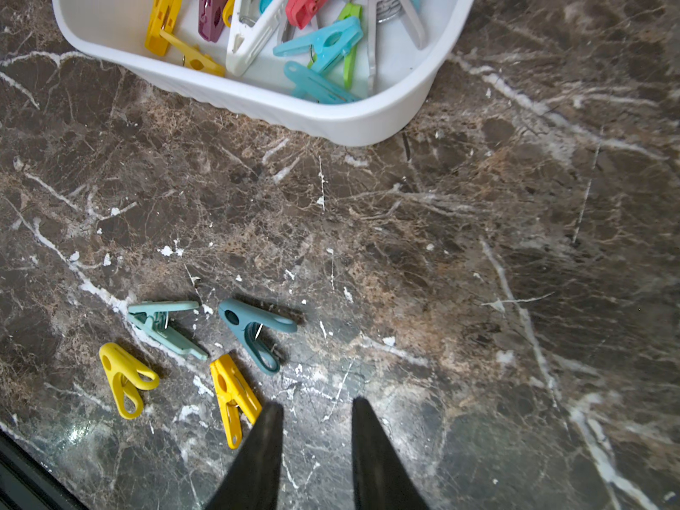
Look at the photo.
<question>Starting from the centre of the picture, which direction leads toward the yellow clothespin at x=236, y=395, left or right?
(A) left
(B) right</question>
<answer>(A) left</answer>
<question>To nudge the yellow clothespin at x=236, y=395 with the gripper, which way should the gripper head, left or right, from the camera's view?
(A) left
(B) right</question>
<answer>(A) left</answer>
